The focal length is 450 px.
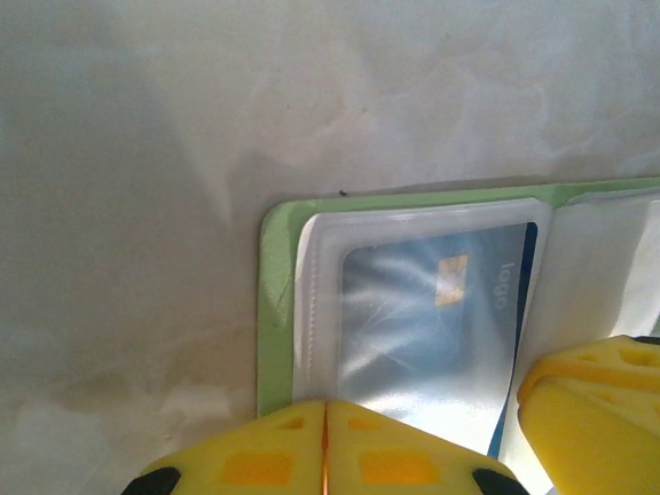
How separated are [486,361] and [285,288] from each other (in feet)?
0.200

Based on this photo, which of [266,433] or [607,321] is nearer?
[266,433]

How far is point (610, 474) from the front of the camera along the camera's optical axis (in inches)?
3.70

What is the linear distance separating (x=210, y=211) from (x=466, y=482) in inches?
2.12

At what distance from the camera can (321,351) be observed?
87mm

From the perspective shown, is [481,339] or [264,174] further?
[481,339]

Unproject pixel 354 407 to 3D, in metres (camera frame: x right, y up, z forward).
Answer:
(0.005, -0.030, 0.085)

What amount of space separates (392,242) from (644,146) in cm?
9.6

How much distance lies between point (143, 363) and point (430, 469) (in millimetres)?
48

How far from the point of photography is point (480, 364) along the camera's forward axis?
11.2 centimetres

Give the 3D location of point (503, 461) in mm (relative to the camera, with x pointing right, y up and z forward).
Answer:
(52, -64, 133)

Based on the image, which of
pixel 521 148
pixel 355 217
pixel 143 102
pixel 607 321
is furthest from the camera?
pixel 607 321

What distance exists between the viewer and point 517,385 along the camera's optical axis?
124 mm

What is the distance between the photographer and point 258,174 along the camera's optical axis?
0.239 ft

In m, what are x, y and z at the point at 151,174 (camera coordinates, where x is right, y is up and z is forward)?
(-0.026, 0.010, 0.064)

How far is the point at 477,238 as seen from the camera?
9.9cm

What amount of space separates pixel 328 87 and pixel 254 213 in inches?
0.95

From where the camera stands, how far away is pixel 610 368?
113mm

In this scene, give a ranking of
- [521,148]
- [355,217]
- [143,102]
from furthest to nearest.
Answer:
[521,148] > [355,217] > [143,102]

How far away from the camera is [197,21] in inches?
2.42

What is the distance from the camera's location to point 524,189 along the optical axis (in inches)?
4.28

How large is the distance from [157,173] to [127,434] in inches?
1.75
